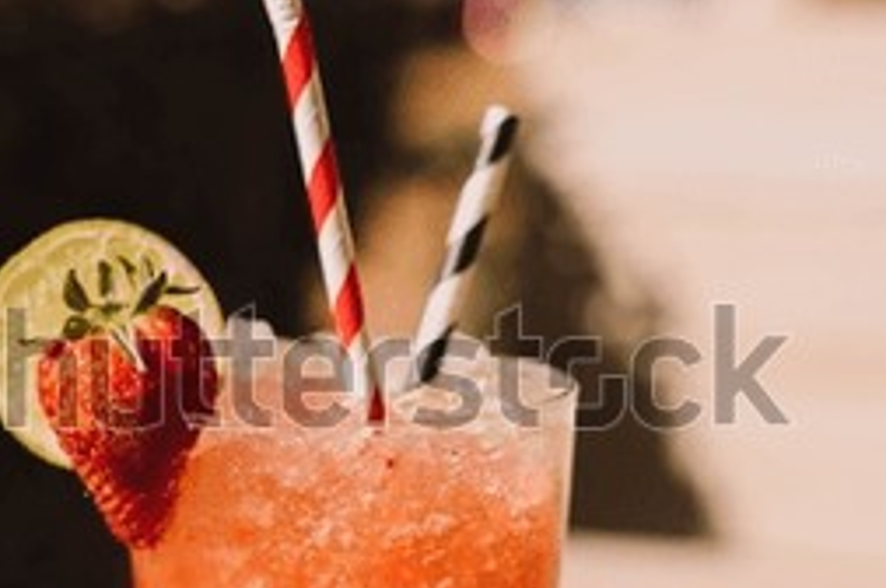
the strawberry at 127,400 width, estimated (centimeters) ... 3
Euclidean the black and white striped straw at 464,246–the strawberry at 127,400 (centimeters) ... 8
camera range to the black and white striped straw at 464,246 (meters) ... 0.60
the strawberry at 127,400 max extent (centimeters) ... 5
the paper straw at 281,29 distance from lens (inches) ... 23
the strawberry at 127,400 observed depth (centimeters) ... 56
